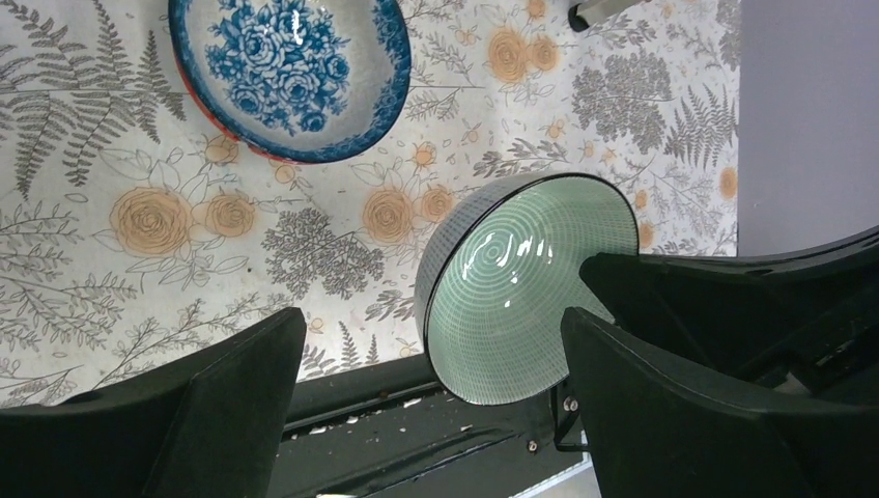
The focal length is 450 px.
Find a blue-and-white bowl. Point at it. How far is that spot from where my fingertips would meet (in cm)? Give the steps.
Where the fingertips would meet: pixel (435, 310), depth ~ 14.9 cm
Blue-and-white bowl: pixel (298, 64), depth ~ 26.3 cm
Ahead = object depth - fingertip depth = 26.3 - 14.9 = 11.4 cm
Right of the fingertips ~ -8.3 cm
Down from the fingertips ~ -13.1 cm
Total distance = sqrt(ahead**2 + right**2 + down**2) = sqrt(11.4**2 + (-8.3)**2 + (-13.1)**2) = 19.2 cm
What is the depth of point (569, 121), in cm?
41.1
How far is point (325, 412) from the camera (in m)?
0.32
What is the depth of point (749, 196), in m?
0.59
